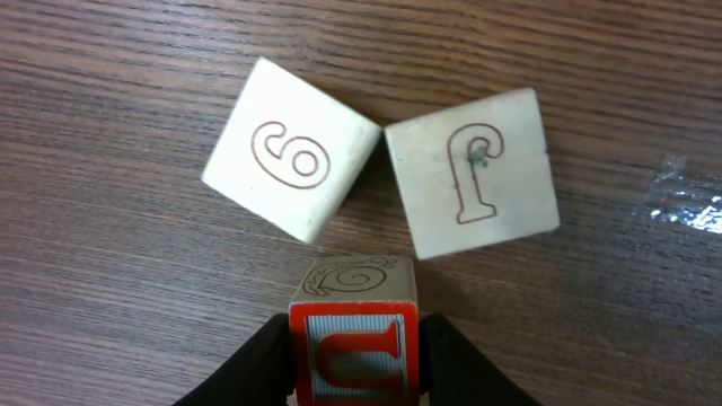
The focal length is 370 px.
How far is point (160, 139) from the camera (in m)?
0.111
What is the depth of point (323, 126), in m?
0.075
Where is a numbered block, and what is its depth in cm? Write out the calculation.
Position in the image: (469, 158)
Endpoints: (401, 193), (548, 156)
Apparent span = √((548 - 401)² + (193 - 156)²) = 152 px
True span ≈ 3.0 cm
Distance from the camera = focal length · true span / apparent span = 370 · 3.0 / 152 = 7.3 cm
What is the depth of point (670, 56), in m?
0.093
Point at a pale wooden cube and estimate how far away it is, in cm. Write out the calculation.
Position in the image: (352, 309)
Endpoints: (291, 330), (418, 329)
Apparent span = √((418 - 291)² + (330 - 329)²) = 127 px
True span ≈ 2.9 cm
Distance from the camera = focal length · true span / apparent span = 370 · 2.9 / 127 = 8.4 cm
